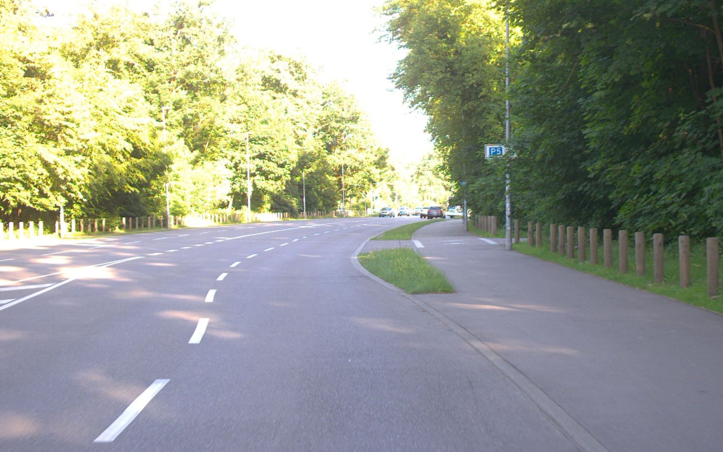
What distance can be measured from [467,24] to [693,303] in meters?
44.0

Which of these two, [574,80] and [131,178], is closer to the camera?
[574,80]

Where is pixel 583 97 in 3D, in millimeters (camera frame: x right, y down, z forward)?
(6025, -3478, 35407)

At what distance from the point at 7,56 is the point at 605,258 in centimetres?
3877

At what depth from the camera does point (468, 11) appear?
202ft

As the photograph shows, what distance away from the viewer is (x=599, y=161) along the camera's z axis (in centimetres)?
3343

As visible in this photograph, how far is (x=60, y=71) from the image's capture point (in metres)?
64.7

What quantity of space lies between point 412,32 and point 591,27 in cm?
4036

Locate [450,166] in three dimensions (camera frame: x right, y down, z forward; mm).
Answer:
(5072, -3403, 74473)

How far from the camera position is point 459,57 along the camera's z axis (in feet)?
199

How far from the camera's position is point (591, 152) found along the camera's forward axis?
112ft

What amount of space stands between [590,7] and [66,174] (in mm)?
42249

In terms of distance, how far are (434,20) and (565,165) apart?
85.3 ft

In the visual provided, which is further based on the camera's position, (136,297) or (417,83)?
(417,83)

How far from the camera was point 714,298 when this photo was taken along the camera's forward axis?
59.3 ft

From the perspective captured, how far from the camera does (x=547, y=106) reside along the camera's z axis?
121ft

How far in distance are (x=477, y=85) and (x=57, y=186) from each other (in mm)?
21208

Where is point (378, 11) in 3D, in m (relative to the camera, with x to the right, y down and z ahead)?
(0.88, -10.86, 66.65)

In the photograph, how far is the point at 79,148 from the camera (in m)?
66.9

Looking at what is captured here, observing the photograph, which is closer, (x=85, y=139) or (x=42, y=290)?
(x=42, y=290)

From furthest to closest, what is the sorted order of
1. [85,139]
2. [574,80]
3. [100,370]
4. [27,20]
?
[27,20] > [85,139] > [574,80] > [100,370]

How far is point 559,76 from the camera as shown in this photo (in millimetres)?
35844

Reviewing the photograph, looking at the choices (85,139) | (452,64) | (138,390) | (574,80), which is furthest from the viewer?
(85,139)
